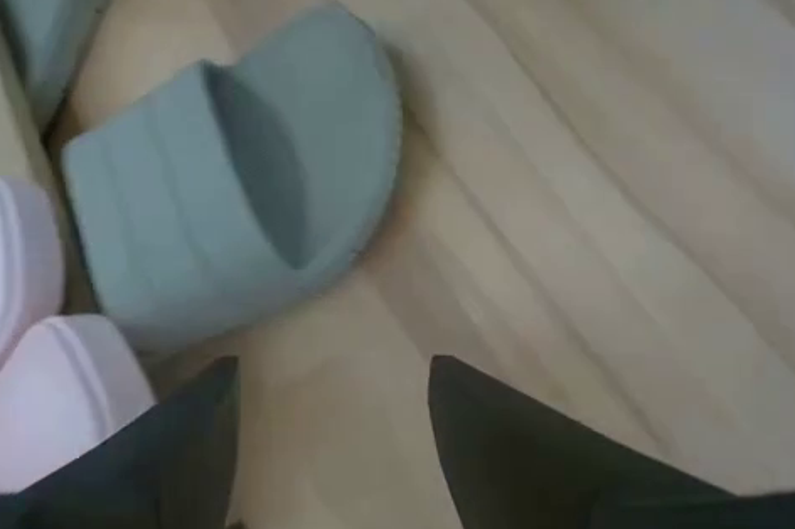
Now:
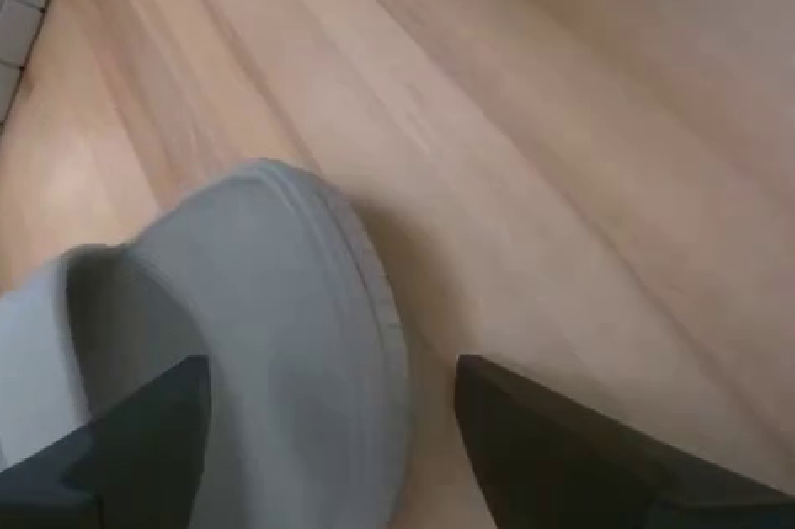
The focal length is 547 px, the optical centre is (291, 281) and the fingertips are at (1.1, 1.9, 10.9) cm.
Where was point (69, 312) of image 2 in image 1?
[212, 95]
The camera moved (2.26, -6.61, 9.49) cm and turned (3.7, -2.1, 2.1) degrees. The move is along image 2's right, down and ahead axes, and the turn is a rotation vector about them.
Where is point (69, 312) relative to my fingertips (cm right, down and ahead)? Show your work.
Match in image 1: (212, 95)
Lens distortion: small
Without the rotation = (212, 95) rotated by (-3.7, 2.1, -2.1) degrees = (228, 137)
Disparity in y = 137 - 312 = -175 px
Pixels from centre = 137 - 281 = -144 px
Depth = (focal length * move down - pixels from centre * move ahead) / disparity = (547 * (-6.61) - (-144) * 9.49) / (-175) = (-3615.67 - (-1366.56)) / (-175) = -2249.11 / (-175) = 12.9 cm
Right of the camera = (x - centre x) * depth / focal length = (69 - 291) * 12.9 / 547 = -5.2 cm
Down from the camera = (y - centre y) * depth / focal length = (312 - 281) * 12.9 / 547 = 0.7 cm
From the fingertips = (right, down, depth) - fingertips = (-5.2, 0.7, 12.9) - (1.1, 1.9, 10.9) = (-6.3, -1.2, 2.0) cm
Would the fingertips close on that exact spot? no
